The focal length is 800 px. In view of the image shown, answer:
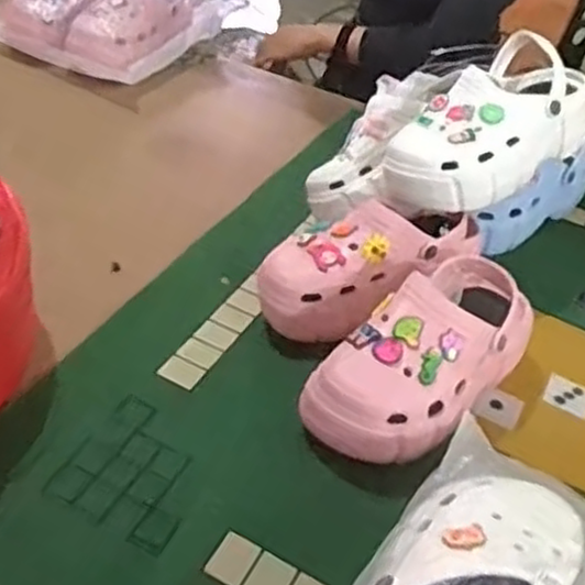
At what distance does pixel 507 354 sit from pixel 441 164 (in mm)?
207

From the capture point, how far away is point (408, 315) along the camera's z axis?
27.79 inches

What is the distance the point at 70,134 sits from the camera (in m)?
1.061

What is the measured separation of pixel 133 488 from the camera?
0.661 meters

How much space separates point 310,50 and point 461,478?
103.4cm

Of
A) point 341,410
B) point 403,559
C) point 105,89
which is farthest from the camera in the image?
point 105,89

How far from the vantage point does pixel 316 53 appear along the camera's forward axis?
1459 millimetres

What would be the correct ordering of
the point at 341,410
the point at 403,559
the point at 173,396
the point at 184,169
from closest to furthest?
the point at 403,559 < the point at 341,410 < the point at 173,396 < the point at 184,169

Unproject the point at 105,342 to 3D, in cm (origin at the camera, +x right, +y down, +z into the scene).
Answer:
(-18.4, 4.9, 77.9)

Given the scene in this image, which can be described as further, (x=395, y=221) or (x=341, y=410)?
(x=395, y=221)

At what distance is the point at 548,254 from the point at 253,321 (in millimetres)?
394

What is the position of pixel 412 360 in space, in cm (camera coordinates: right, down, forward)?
(10.2, 5.7, 67.8)

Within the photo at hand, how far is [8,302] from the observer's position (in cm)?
65.5

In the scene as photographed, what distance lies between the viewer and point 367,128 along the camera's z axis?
0.916 meters

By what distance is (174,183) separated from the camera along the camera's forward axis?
1.032 meters

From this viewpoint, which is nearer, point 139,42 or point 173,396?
point 173,396

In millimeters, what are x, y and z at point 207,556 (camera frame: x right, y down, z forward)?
(-65, 201, 610)

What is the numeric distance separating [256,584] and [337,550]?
0.071 m

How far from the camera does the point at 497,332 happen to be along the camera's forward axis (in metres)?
0.728

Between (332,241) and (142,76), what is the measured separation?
56.3cm

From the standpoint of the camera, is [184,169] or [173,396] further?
[184,169]

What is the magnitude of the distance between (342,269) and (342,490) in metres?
0.214

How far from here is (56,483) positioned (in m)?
0.650
